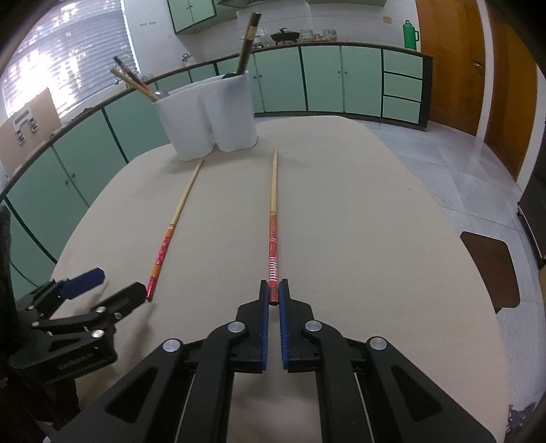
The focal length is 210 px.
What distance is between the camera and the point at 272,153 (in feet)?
0.94

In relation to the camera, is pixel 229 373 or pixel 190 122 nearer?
pixel 229 373

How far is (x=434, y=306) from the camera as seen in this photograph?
112 mm

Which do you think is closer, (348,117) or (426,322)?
(426,322)

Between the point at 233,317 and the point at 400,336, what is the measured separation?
11.6 centimetres

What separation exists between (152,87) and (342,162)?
1683 millimetres

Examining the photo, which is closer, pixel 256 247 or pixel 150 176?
pixel 256 247

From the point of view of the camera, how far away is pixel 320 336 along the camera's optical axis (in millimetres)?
73

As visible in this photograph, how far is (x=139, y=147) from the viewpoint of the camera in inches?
48.91

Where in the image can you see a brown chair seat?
(491, 269)

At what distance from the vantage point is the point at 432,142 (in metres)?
1.28

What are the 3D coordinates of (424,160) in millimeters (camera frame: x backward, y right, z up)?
(-1109, 1051, 491)

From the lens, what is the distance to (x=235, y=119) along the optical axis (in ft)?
0.90

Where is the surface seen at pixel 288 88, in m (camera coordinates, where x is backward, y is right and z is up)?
(-1.701, 0.157, 1.401)

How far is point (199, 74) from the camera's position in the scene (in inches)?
61.08

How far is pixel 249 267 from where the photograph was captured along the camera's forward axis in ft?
0.54

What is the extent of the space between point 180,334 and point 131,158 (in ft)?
5.17

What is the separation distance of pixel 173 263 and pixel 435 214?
0.874 feet
